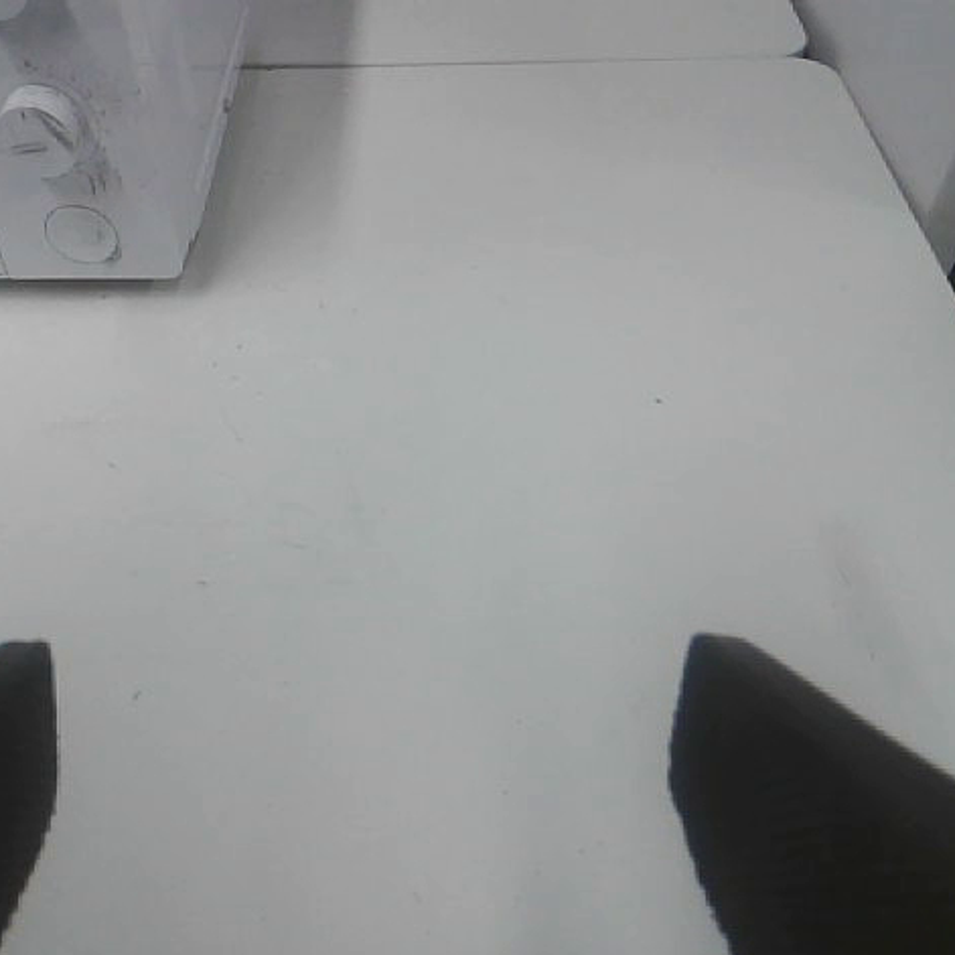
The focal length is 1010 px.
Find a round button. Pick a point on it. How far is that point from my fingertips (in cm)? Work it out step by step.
Where the fingertips would meet: at (365, 709), depth: about 12.0 cm
Round button: at (78, 232), depth: about 50.9 cm
Ahead = object depth - fingertip depth = 50.9 - 12.0 = 38.9 cm
Right of the fingertips: about -14.3 cm
Down from the fingertips: about -13.9 cm
Straight-line distance = sqrt(ahead^2 + right^2 + down^2) = sqrt(38.9^2 + (-14.3)^2 + (-13.9)^2) = 43.7 cm
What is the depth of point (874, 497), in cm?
44.0
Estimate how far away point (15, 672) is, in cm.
10.5
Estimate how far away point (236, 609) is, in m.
0.413
